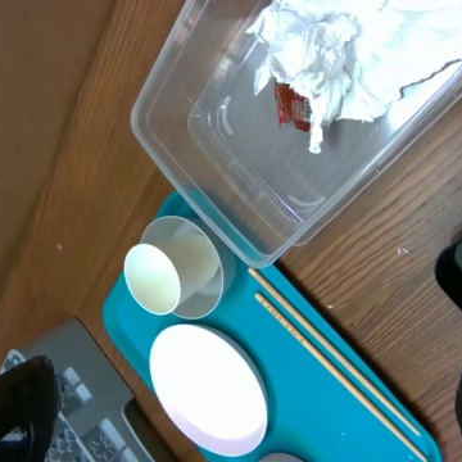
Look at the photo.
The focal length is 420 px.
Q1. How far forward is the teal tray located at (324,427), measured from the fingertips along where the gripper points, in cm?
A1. 26.5

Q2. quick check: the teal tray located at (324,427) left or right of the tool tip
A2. right

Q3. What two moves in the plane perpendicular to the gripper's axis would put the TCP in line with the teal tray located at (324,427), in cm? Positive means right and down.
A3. 7.6, 33.2

